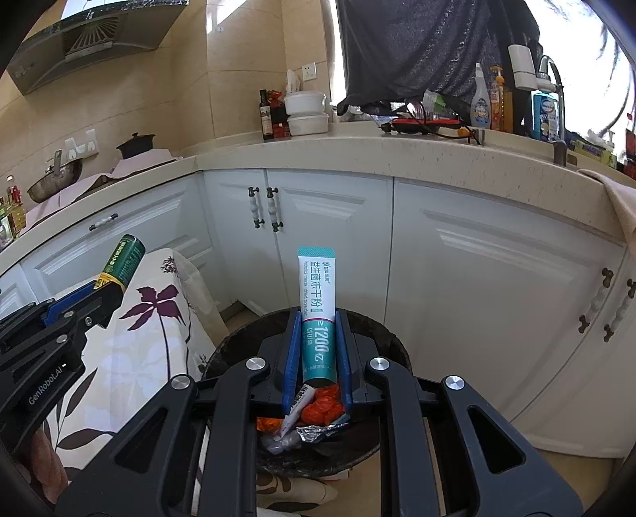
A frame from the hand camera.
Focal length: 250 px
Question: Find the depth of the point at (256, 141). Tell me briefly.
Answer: The point at (256, 141) is at a depth of 0.973 meters.

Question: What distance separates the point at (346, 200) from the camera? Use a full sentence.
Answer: From the lens, the point at (346, 200) is about 0.463 meters away.

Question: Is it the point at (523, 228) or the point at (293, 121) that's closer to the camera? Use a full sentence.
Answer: Between the point at (523, 228) and the point at (293, 121), the lens is nearest to the point at (523, 228).

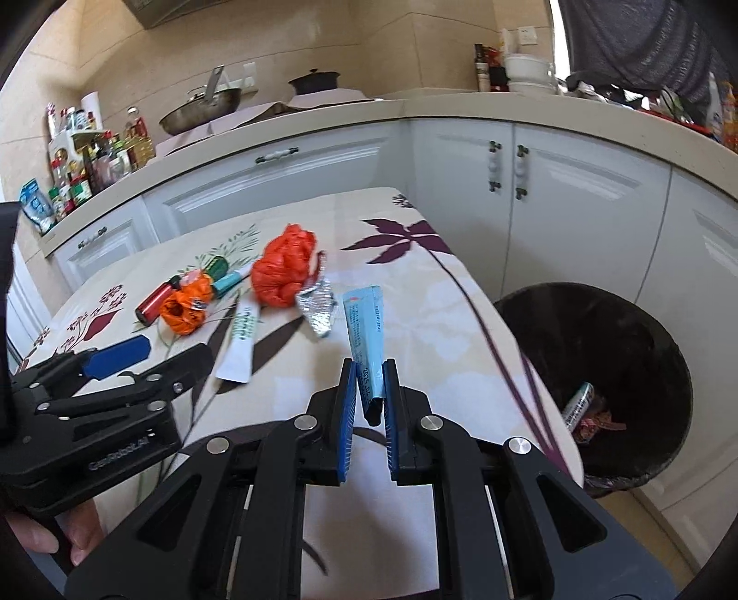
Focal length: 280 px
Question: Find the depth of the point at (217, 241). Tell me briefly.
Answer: The point at (217, 241) is at a depth of 0.391 meters.

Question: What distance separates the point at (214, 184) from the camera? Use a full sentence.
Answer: From the lens, the point at (214, 184) is about 0.622 meters away.

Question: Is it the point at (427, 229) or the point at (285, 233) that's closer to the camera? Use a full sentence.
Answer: Between the point at (427, 229) and the point at (285, 233), the lens is nearest to the point at (285, 233).

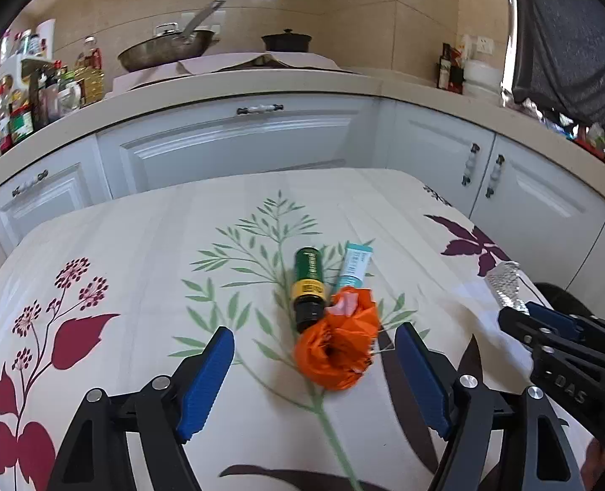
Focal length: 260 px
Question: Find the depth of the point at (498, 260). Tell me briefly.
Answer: The point at (498, 260) is at a depth of 0.231 meters.

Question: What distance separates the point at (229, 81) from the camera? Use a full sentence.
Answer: From the lens, the point at (229, 81) is about 0.475 meters away.

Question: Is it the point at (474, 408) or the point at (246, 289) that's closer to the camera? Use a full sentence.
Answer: Between the point at (474, 408) and the point at (246, 289), the lens is nearest to the point at (474, 408).

